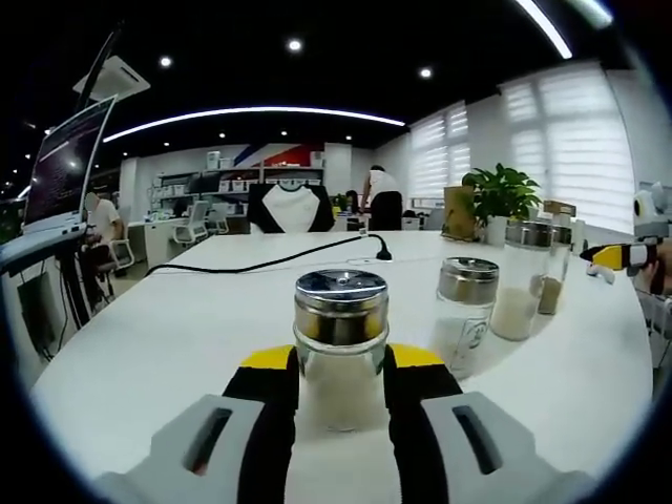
[request] Estimate the true distance between the surface at (312, 299) and the surface at (353, 205).
[reply] They're about 3.442 m apart.
[request] Estimate the true distance between the surface at (519, 202) and the surface at (258, 292).
[reply] They're about 0.982 m apart.
[request] Estimate the true distance between the surface at (456, 117) and the surface at (286, 327).
[reply] They're about 3.709 m apart.
[request] Tell me how far into the scene the surface at (519, 202) sits, measured from the camera.
[reply] The camera is 0.695 m from the surface at (519, 202).
[request] What depth does the camera see the surface at (258, 292) at?
[reply] Maybe 0.304 m.
[request] Tell me how far into the scene the surface at (456, 117) sits, measured from the camera.
[reply] It's 2.652 m away.
